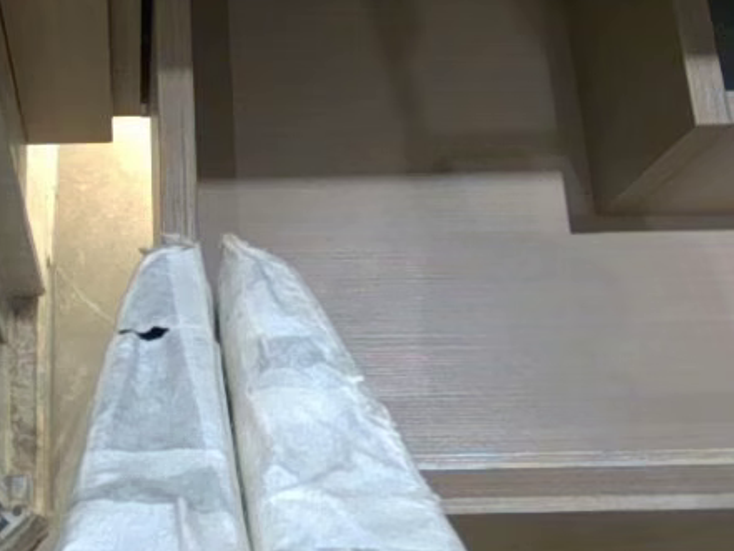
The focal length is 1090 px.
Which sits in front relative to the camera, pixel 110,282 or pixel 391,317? pixel 391,317
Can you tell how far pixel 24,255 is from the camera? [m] about 0.753m
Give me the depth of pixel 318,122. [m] about 0.685m
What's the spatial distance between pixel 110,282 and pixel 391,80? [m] about 0.326m
